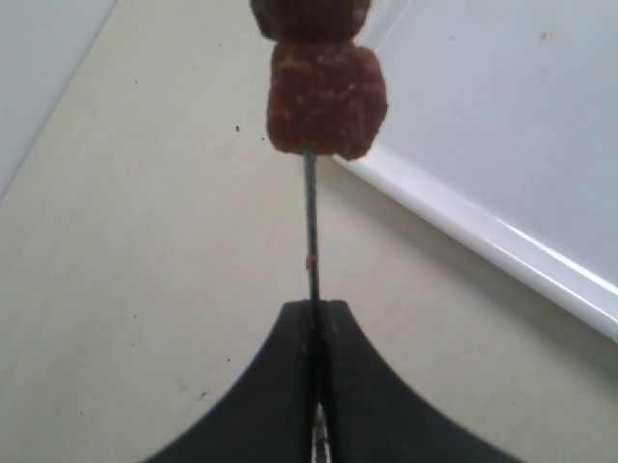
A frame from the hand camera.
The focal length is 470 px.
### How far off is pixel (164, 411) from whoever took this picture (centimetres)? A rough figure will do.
Looks like 25cm.

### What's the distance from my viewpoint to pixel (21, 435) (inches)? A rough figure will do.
12in from the camera.

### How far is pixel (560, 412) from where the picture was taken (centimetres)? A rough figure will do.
Its depth is about 18cm.

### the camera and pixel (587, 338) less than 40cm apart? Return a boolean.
true

